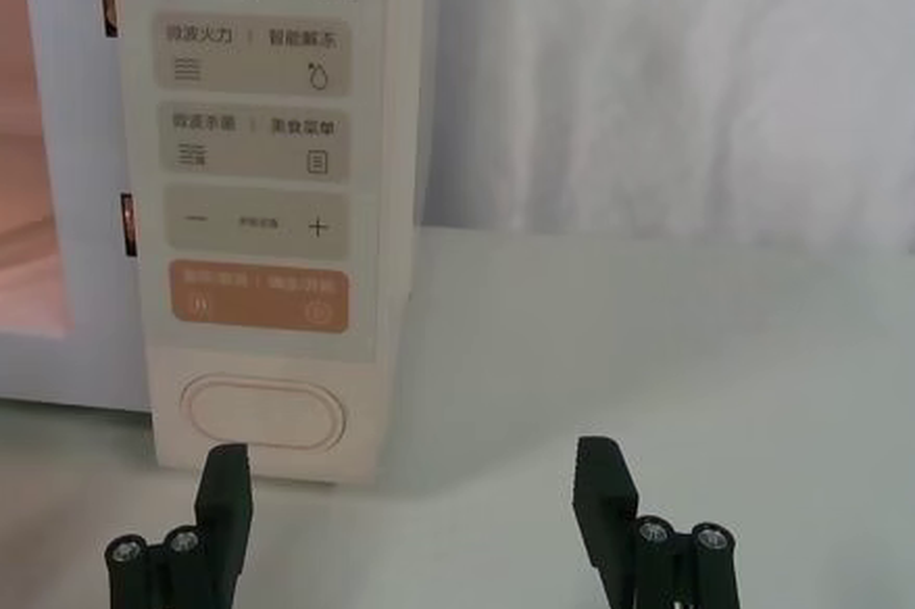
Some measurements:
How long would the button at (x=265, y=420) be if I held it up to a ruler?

Best guess, 2.3 in.

